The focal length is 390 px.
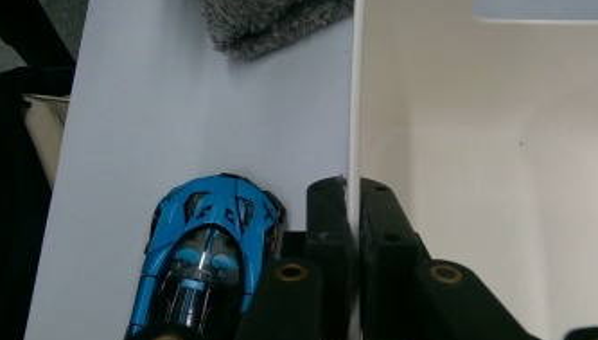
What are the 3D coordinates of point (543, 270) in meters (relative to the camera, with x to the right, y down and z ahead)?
(0.132, 0.054, 0.205)

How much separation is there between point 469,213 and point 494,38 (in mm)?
92

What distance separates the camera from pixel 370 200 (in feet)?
0.304

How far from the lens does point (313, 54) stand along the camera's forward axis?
10.25 inches

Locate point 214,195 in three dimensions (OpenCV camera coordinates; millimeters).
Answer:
(-46, 14, 215)

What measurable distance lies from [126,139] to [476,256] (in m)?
0.220

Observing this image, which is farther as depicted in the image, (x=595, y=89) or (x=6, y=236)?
(x=6, y=236)

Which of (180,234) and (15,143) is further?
(15,143)

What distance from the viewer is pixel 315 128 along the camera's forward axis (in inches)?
9.65

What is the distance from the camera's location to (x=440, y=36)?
0.618 ft

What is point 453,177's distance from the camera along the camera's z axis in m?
0.222

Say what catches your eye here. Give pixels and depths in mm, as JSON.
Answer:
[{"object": "blue toy car", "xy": [205, 256], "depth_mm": 201}, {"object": "white bin", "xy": [537, 198], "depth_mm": 216}]

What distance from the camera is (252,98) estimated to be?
0.830 feet

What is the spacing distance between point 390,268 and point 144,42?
0.254 metres

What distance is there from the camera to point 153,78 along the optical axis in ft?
0.856

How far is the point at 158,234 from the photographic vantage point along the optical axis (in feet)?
0.676

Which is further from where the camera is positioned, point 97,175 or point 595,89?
point 97,175

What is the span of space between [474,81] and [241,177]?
139 mm
